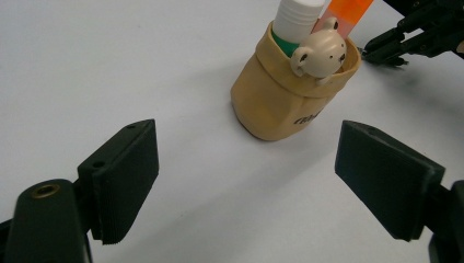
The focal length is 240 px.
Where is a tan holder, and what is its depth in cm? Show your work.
Position in the image: (279, 100)
Endpoints: (251, 57), (327, 102)
Apparent size = √((327 − 251)² + (102 − 57)²) = 88 px
True size ≈ 6.7 cm
Distance = focal length × true size ÷ apparent size = 240 × 6.7 ÷ 88 = 18.3 cm
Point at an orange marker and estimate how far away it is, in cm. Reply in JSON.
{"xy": [347, 10], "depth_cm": 16.5}
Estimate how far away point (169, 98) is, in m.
0.209
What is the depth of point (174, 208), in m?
0.160
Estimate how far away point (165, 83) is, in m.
0.217
